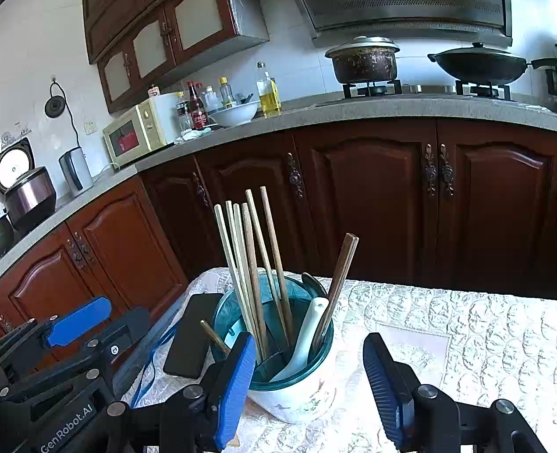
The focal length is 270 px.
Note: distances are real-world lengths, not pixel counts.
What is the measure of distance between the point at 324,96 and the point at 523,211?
946mm

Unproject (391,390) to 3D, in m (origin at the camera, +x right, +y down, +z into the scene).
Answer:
(0.035, 0.050, 0.067)

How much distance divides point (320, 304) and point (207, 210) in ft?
3.006

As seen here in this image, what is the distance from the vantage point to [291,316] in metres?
0.282

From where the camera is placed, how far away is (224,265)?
1192 millimetres

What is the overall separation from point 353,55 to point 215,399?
90.3cm

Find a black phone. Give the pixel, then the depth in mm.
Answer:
(191,340), 398 mm

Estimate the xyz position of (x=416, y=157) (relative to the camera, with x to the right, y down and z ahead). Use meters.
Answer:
(0.356, -0.195, 0.633)

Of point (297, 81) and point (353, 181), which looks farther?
point (297, 81)

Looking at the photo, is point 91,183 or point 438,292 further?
point 91,183

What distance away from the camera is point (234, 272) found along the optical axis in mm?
276

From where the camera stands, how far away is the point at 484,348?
0.230 metres

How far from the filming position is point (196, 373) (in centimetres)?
34.5

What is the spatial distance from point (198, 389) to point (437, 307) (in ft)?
1.027

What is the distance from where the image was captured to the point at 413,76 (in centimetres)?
93.8

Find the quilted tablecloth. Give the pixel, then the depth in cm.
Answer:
(500, 355), 21.4 cm

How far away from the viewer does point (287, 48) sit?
1117mm

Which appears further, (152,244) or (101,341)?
(152,244)

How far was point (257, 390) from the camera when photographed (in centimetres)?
19.5

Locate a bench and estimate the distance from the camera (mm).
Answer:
(522, 355), 196 mm
